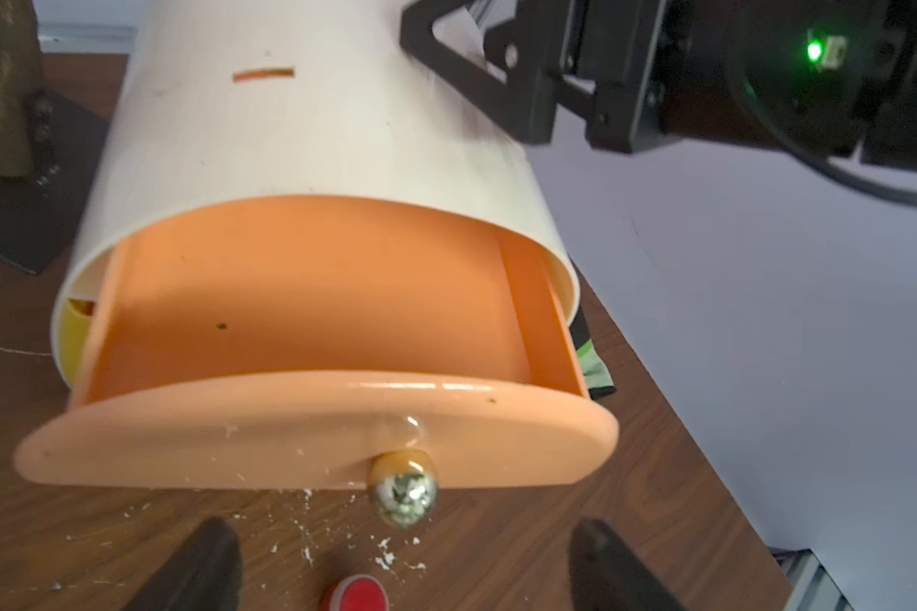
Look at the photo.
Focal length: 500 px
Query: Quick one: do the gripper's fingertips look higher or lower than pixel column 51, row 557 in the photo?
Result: higher
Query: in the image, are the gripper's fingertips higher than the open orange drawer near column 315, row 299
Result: no
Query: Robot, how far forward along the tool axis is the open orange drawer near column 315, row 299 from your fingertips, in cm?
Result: 11.3 centimetres
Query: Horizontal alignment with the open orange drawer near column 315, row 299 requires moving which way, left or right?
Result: left
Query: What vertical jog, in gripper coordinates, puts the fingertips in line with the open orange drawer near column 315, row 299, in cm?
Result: 2.6 centimetres down
